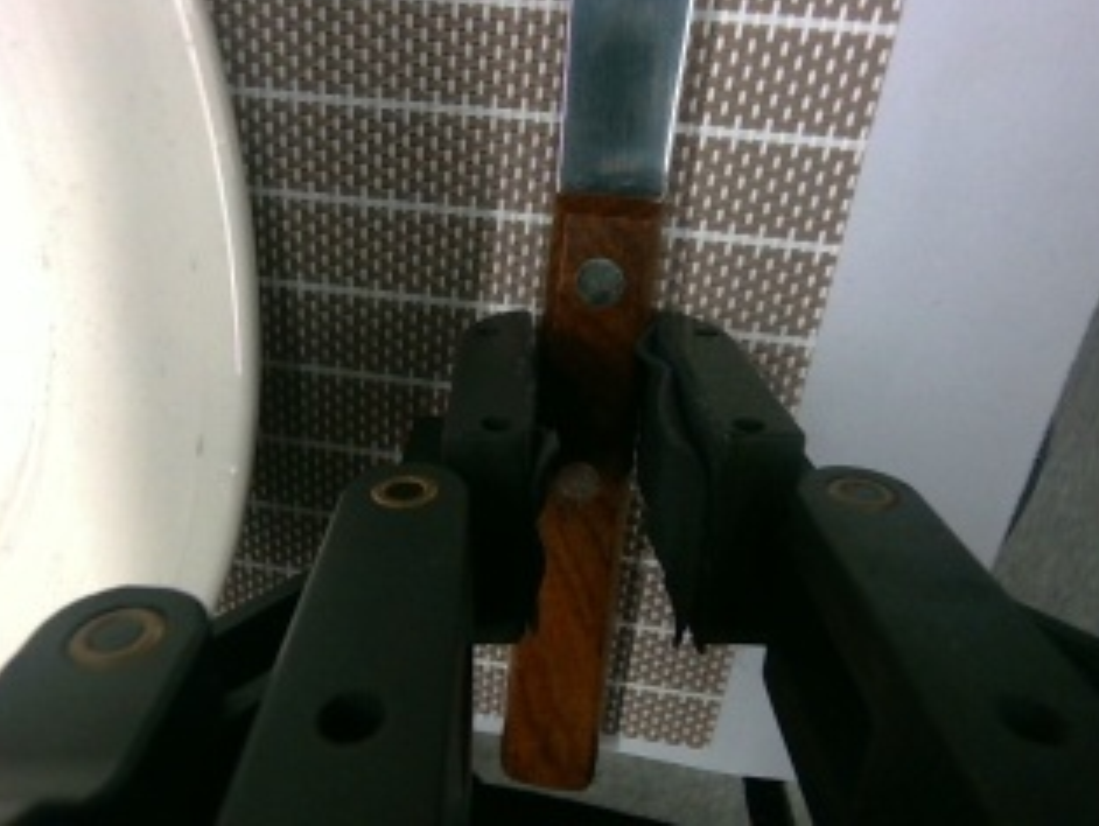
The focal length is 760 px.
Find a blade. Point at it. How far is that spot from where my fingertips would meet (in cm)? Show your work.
Where the fingertips would meet: pixel (604, 449), depth ≈ 11.2 cm
Blade: pixel (631, 19), depth ≈ 9.0 cm
Ahead = object depth - fingertip depth = 9.0 - 11.2 = -2.2 cm
Right of the fingertips ≈ 0.1 cm
Down from the fingertips ≈ -5.2 cm
Distance = √(ahead² + right² + down²) = √((-2.2)² + 0.1² + (-5.2)²) = 5.6 cm
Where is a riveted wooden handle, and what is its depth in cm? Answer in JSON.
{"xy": [593, 323], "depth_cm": 9.3}
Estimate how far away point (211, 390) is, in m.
0.08
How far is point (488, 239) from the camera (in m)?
0.10
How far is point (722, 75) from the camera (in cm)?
9.1
